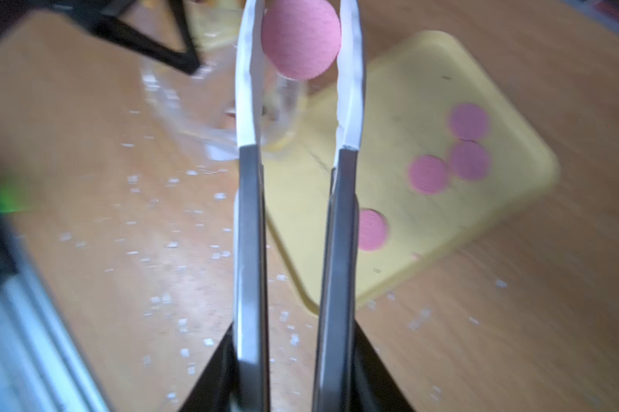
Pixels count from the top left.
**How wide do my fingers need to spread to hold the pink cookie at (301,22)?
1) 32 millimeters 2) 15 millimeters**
1) 32 millimeters

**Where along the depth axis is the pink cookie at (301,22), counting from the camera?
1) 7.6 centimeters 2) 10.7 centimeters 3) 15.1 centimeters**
2) 10.7 centimeters

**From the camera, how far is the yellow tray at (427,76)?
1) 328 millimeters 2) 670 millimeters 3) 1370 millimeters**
1) 328 millimeters

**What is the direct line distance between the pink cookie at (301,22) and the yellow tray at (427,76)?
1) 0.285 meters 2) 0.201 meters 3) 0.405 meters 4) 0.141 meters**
1) 0.285 meters

